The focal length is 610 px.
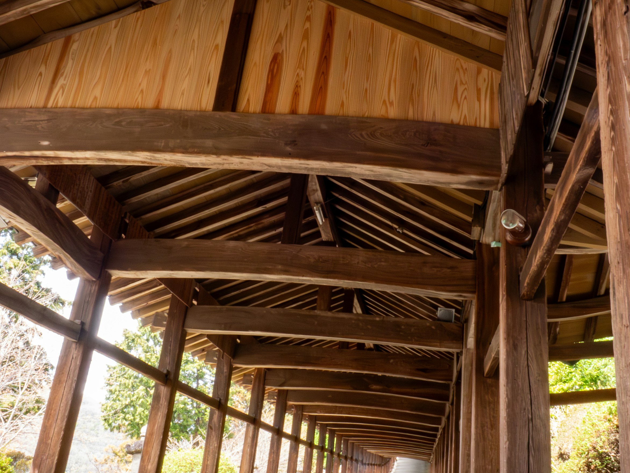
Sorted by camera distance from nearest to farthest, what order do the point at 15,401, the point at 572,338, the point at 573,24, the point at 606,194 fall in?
the point at 606,194 → the point at 573,24 → the point at 572,338 → the point at 15,401

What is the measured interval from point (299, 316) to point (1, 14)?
160 inches

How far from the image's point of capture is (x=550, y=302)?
20.7 feet

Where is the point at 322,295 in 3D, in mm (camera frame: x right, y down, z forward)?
(92, 724, 7482)

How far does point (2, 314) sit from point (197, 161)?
9.92m

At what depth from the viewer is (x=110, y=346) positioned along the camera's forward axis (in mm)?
5693

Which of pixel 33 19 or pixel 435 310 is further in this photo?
pixel 435 310

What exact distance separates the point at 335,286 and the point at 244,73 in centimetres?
284

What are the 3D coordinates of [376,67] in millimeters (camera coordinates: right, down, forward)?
(391, -1074, 3898)

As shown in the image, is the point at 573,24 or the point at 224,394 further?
the point at 224,394

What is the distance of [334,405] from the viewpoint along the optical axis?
41.4ft

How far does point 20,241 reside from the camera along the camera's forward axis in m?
5.40

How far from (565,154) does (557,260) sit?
80.4 inches

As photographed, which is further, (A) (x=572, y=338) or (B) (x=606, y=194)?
(A) (x=572, y=338)

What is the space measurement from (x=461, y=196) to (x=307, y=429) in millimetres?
11137

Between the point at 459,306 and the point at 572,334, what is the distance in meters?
1.38

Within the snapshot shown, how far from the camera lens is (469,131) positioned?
12.0 ft

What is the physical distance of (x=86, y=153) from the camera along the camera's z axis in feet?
12.7

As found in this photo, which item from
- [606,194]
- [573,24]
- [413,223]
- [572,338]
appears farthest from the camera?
[572,338]

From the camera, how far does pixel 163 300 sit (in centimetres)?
774

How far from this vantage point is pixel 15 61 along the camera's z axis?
4.35 metres

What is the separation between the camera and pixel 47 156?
398cm

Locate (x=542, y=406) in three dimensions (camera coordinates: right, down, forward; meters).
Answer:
(1.11, 0.83, 2.93)
